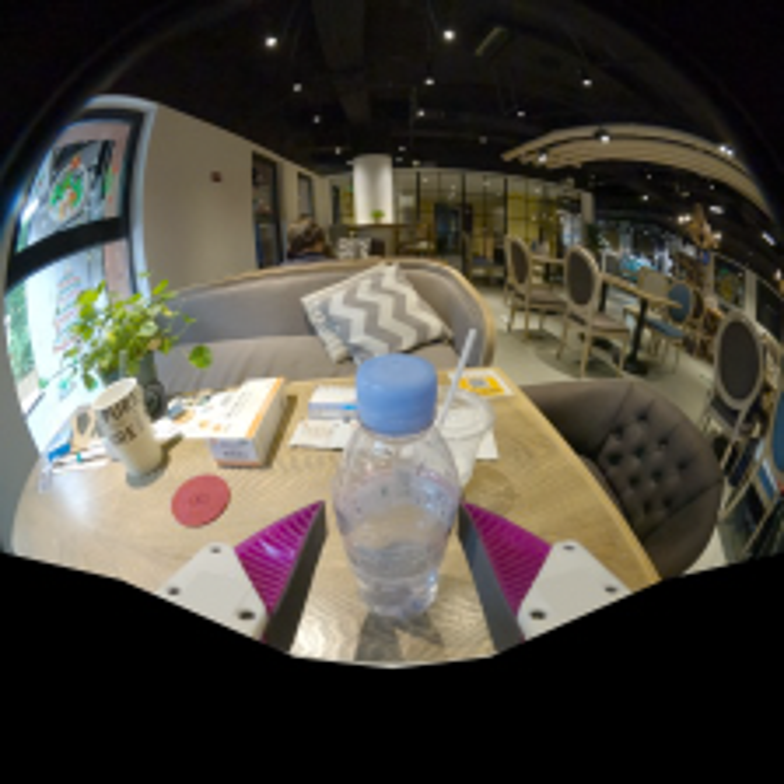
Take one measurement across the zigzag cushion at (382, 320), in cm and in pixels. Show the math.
Real size ≈ 35.8 cm
Edges: (343, 340), (421, 301)
Size in pixels = √((421 − 343)² + (340 − 301)²) = 87 px
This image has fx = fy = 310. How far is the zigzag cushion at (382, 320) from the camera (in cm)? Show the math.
Distance from the camera = focal length × real size ÷ size in pixels = 310 × 35.8 ÷ 87 = 127.6 cm
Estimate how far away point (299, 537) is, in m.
0.11
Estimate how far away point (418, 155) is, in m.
4.43
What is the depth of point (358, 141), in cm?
383.2
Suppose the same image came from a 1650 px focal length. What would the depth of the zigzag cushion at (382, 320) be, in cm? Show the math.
Distance from the camera = focal length × real size ÷ size in pixels = 1650 × 35.8 ÷ 87 = 679.0 cm
